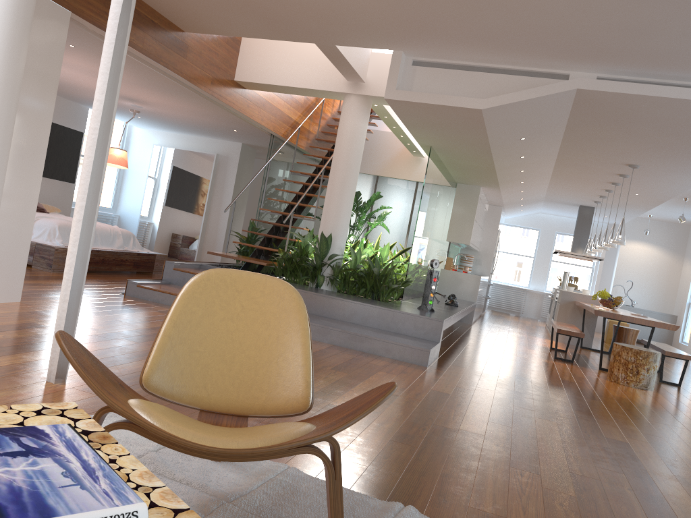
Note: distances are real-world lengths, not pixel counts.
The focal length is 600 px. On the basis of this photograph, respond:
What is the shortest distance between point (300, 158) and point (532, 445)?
720 cm

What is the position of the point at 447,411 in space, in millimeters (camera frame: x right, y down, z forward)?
(632, 947, 3725)

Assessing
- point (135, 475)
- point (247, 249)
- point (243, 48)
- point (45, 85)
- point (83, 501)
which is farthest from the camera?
point (247, 249)

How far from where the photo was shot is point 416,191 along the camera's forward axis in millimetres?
10848

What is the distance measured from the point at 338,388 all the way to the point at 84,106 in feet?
26.4

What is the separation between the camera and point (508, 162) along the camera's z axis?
763 cm

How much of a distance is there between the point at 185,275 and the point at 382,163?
543 cm

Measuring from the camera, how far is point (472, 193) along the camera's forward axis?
32.5 feet

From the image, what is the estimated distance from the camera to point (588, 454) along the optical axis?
11.0 ft

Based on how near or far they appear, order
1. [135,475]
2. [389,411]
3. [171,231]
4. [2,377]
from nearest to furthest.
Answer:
[135,475] < [2,377] < [389,411] < [171,231]

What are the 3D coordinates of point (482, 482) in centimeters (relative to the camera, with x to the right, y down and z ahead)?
(59, 97, 258)

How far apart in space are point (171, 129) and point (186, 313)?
9309 millimetres

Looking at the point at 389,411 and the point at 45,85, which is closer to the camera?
the point at 389,411

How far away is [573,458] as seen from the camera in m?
3.20

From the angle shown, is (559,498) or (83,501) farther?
(559,498)

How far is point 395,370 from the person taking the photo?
4.72 m

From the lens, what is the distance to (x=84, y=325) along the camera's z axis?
13.9ft

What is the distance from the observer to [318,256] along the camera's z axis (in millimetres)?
6497

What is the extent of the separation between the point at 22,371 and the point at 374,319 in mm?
3500

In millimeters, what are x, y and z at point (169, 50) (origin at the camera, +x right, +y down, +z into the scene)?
(-1709, -2031, 5818)

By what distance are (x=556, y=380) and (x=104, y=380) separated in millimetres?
5005

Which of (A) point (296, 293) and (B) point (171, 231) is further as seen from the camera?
(B) point (171, 231)

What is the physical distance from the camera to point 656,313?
12.8m
